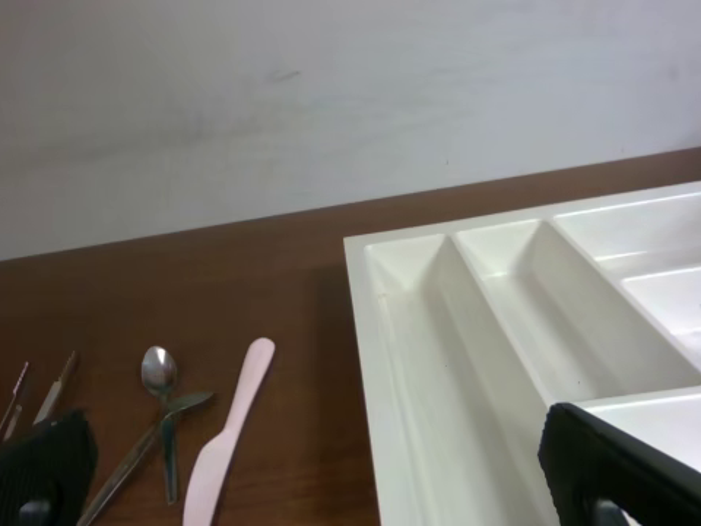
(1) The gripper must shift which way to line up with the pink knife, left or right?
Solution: Left.
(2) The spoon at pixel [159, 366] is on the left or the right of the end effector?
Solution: Left.
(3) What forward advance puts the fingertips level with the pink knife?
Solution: 14.2 cm.
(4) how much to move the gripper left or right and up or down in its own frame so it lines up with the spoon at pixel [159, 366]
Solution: Left 12.6 cm and down 16.1 cm.
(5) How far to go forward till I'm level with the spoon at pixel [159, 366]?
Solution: 22.5 cm.
